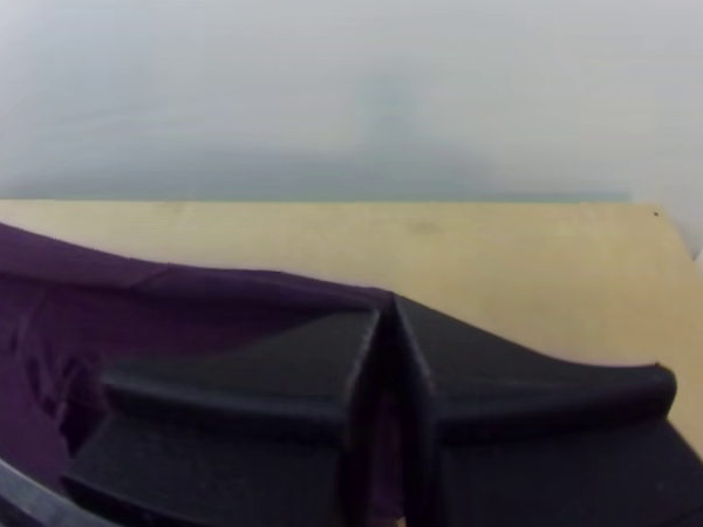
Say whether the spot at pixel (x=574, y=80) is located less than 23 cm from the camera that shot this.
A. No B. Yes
A. No

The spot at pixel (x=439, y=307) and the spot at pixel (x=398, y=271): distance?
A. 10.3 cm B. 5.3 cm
B. 5.3 cm

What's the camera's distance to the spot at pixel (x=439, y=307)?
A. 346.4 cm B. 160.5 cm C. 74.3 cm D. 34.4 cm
D. 34.4 cm

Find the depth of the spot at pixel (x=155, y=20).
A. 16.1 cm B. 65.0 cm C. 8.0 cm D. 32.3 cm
D. 32.3 cm

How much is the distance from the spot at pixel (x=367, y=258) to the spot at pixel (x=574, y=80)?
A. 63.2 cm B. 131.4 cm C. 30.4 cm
C. 30.4 cm

